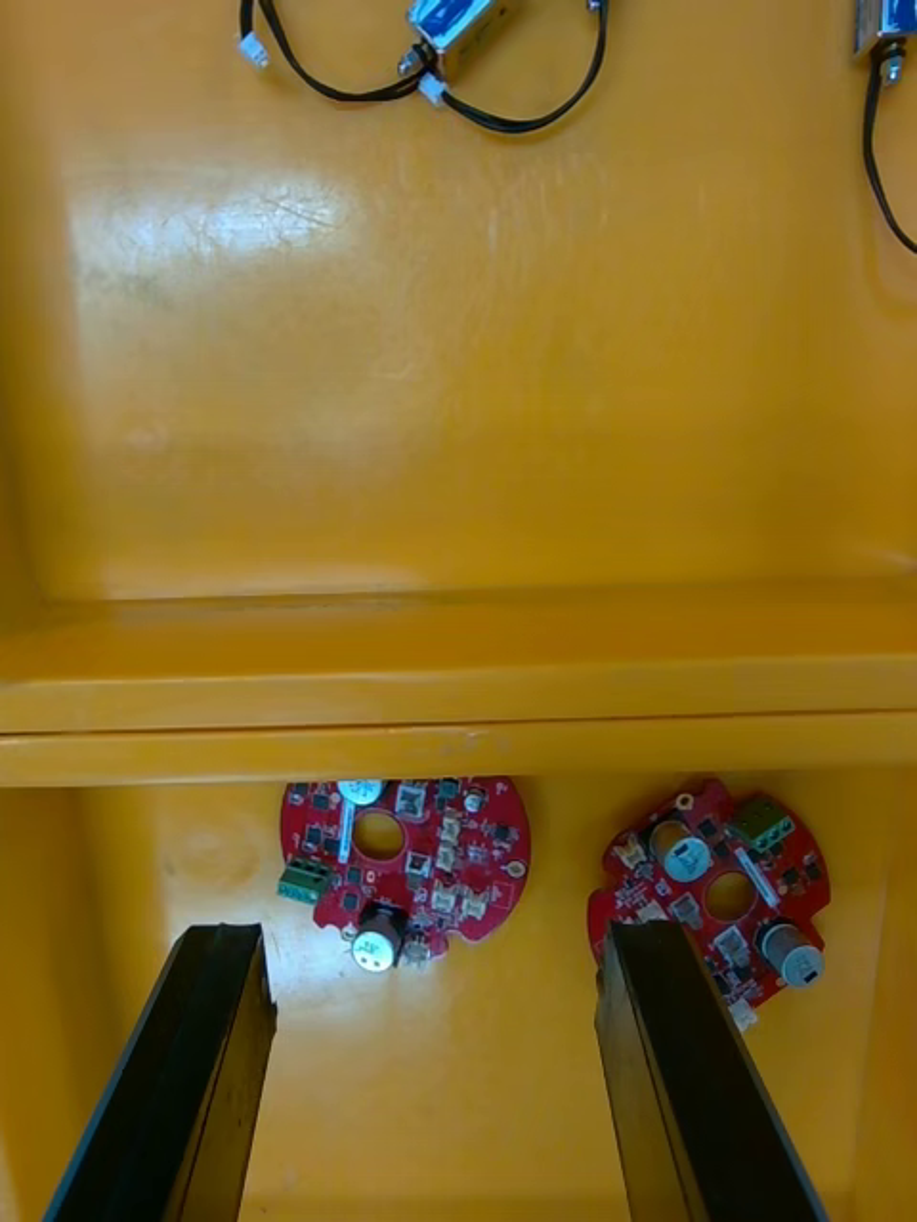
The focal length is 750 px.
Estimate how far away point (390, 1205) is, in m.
0.32
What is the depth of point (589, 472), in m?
0.24
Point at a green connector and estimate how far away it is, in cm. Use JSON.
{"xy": [300, 881], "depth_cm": 26.4}
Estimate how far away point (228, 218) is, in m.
0.23
